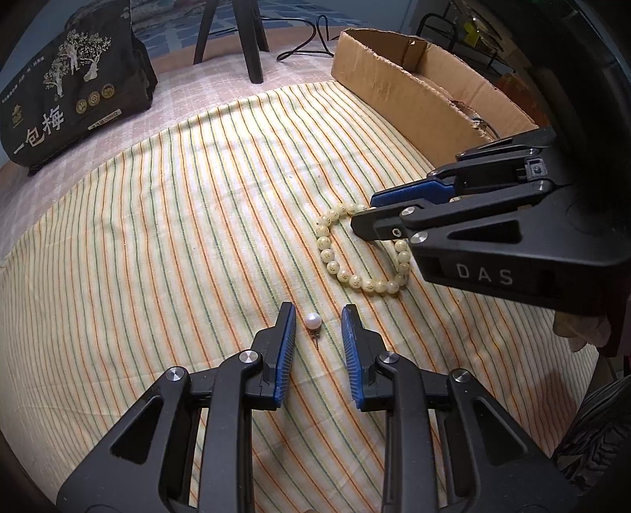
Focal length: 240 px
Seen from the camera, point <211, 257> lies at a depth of 0.13 m.
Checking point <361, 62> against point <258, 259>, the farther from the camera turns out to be point <361, 62>.
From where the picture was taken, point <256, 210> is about 0.15 m away.
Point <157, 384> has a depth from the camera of 0.06 m.
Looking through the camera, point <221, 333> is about 0.11 m away.
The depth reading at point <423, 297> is 0.14 m.
